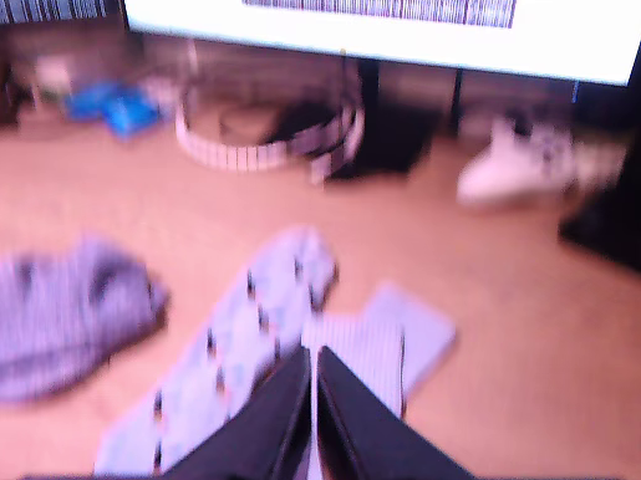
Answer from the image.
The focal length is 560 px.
[request] If you measured straight from point (37, 337) to point (298, 234) with a ruler, what would you get? Report lengths in centimetres. Roughly is fine. Tell me briefly.
[reply] The distance is about 24 cm.
[request] If you measured straight from point (82, 65) to point (410, 91) with a ruler, what would you get? Report lengths in centimetres. Roughly is fine. Tell me briefly.
[reply] The distance is about 41 cm.
[request] If you measured straight from point (28, 276) to point (564, 8) with a ruler, what would you get? Report lengths in centimetres. Roughly is fine. Tell me briefly.
[reply] The distance is about 49 cm.
[request] Range to point (16, 341)? Report lengths in centimetres. Roughly is fine. Tell me briefly.
[reply] 40 cm.
[request] Guess how far point (37, 337) is from the lens. Report lengths in centimetres. Roughly is fine. Tell me briefly.
[reply] I'd say 40 cm.
[request] For this image, determine the depth of point (564, 8). Report lengths in centimetres. Roughly is fine. Tell me briefly.
[reply] It's roughly 47 cm from the lens.
[request] Determine whether point (298, 234) or point (82, 65) is closer to the camera. Tell me briefly.
[reply] That's point (298, 234).
[request] Compare point (410, 91) with point (28, 276): which one is closer to the camera? Tell me briefly.
[reply] I'd say point (28, 276).
